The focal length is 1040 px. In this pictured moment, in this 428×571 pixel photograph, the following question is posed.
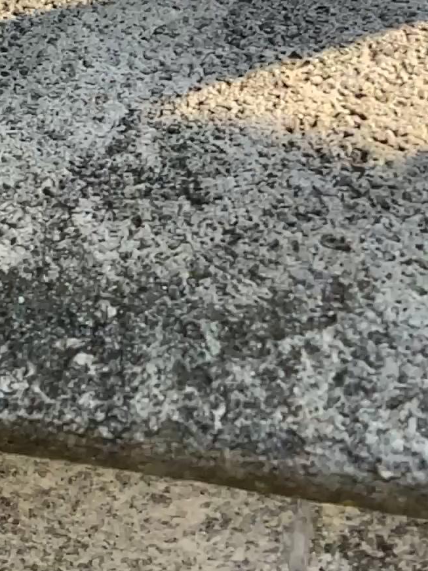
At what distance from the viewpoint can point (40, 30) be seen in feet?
2.19

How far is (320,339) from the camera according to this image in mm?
459

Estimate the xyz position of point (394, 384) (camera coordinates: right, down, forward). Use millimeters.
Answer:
(73, 40, 440)

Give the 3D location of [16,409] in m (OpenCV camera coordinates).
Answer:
(-0.08, 0.05, 0.44)

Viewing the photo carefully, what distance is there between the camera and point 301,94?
23.7 inches

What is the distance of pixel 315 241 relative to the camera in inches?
20.0

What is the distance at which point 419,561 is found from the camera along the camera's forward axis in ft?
2.07

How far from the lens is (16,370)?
1.49 feet

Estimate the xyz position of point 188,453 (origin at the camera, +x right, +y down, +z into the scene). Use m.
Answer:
(-0.01, 0.07, 0.43)

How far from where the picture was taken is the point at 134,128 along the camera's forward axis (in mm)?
584

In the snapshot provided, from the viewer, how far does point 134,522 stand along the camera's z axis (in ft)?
2.13

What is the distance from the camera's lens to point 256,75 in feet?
2.03
